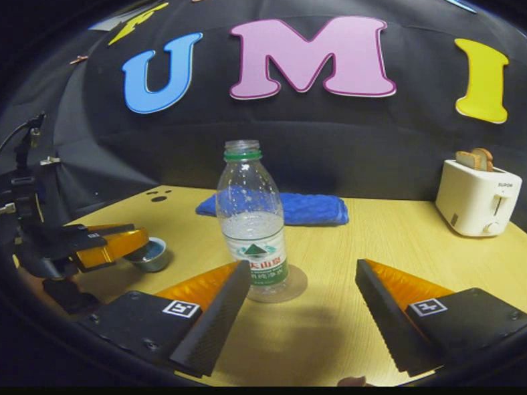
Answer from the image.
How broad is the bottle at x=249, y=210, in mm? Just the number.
64

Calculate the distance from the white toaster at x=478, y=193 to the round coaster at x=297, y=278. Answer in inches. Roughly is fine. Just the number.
15

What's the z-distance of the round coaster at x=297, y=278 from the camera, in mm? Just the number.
301

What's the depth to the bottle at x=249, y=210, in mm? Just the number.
195

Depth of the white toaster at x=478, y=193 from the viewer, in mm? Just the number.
322

